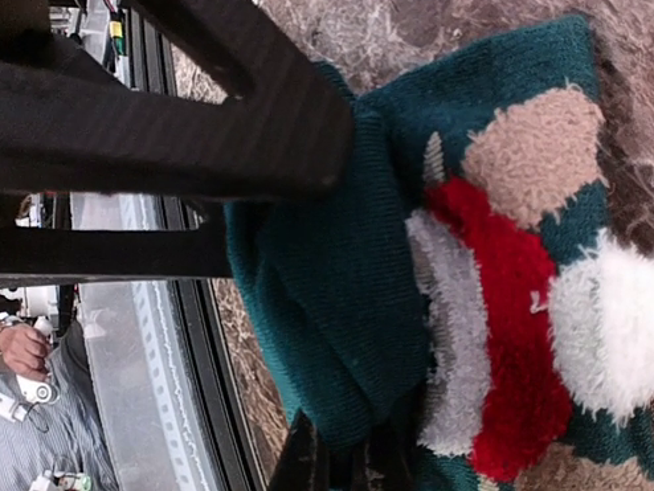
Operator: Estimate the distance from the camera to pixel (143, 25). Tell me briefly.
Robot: 26.4 cm.
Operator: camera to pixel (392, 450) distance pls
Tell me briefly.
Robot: Depth: 6.1 cm.
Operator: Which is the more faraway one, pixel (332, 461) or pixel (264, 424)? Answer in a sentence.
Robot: Pixel (264, 424) is farther.
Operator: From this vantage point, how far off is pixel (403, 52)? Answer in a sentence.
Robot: That's 9.0 cm.
